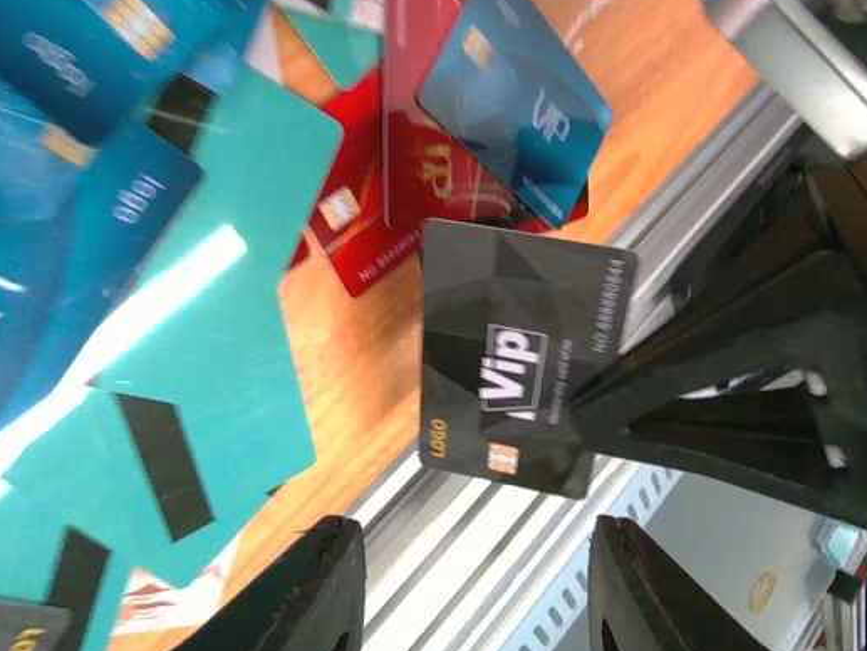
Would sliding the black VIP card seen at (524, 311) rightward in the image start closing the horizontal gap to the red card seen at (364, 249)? no
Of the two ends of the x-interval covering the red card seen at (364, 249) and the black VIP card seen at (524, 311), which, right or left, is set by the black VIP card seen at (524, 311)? right
